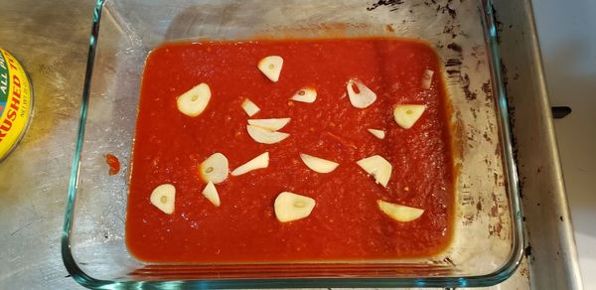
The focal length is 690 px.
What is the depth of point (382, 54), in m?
0.61
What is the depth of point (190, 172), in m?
0.58
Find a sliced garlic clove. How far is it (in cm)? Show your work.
Position in the image: (399, 212)
Edges: (376, 204), (421, 215)
Apparent span = √((421 − 376)² + (215 − 204)²) = 46 px
Physical span ≈ 3.7 cm
Depth = focal length × physical span ÷ apparent span = 690 × 3.7 ÷ 46 = 55.5 cm
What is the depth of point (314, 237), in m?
0.55
